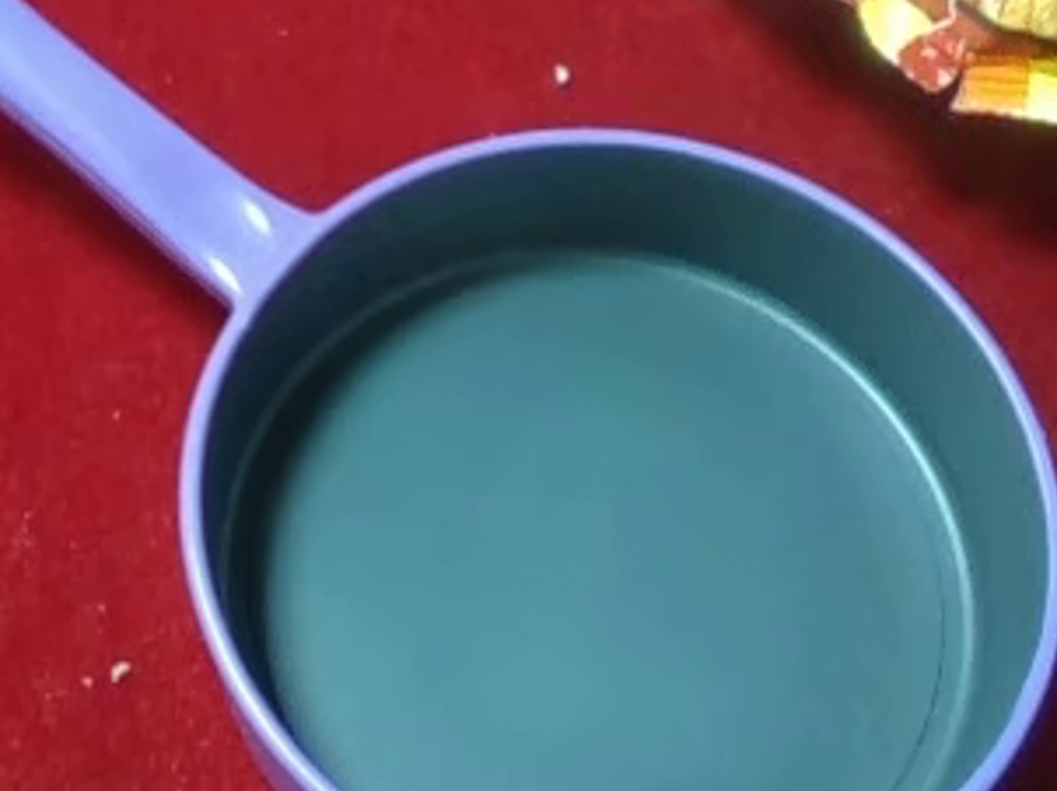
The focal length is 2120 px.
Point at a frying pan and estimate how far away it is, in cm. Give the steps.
Position in the image: (624, 505)
Opposite edges: (180, 511), (790, 175)
Apparent size = sqrt((790 - 180)^2 + (511 - 175)^2) = 696 px
Actual size ≈ 12.8 cm
Distance from the camera = focal length * actual size / apparent size = 2120 * 12.8 / 696 = 39.0 cm
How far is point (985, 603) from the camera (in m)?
0.372
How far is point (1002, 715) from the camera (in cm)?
33.9
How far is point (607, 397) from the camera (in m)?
0.401
